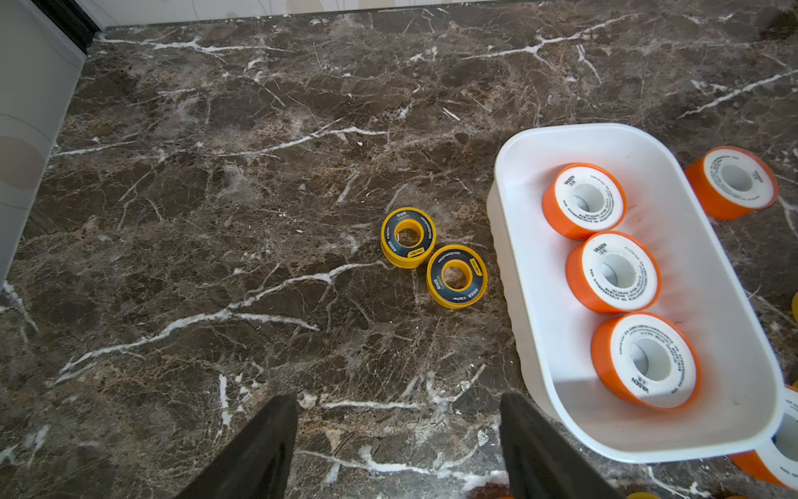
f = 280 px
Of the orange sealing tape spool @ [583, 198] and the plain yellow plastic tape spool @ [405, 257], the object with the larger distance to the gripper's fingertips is the orange sealing tape spool.
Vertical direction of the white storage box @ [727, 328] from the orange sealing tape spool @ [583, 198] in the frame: down
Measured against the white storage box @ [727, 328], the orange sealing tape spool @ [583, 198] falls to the left in the image.
